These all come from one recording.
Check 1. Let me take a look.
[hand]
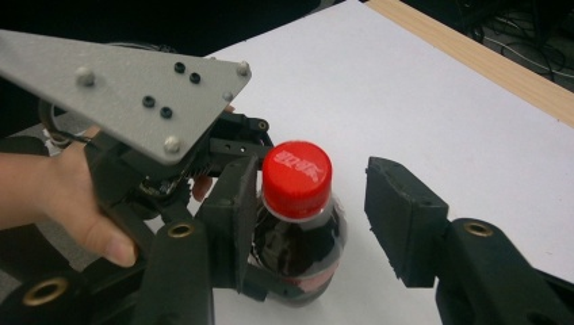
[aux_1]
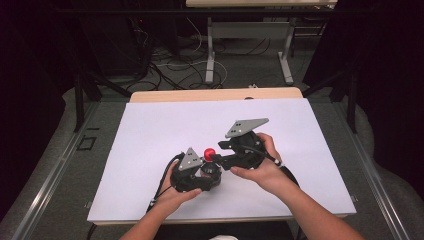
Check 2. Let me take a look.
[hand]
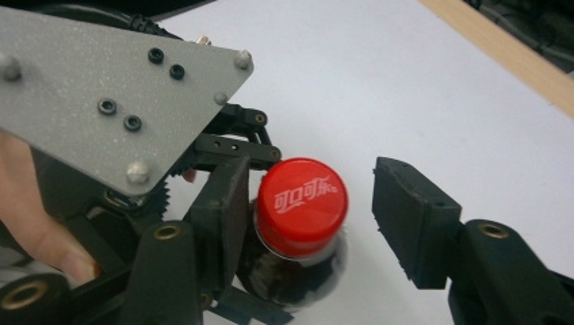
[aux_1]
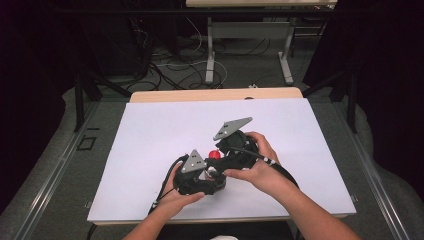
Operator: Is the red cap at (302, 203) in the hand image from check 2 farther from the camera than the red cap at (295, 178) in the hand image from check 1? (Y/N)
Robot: N
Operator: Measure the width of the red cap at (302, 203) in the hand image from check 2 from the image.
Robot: 27 mm
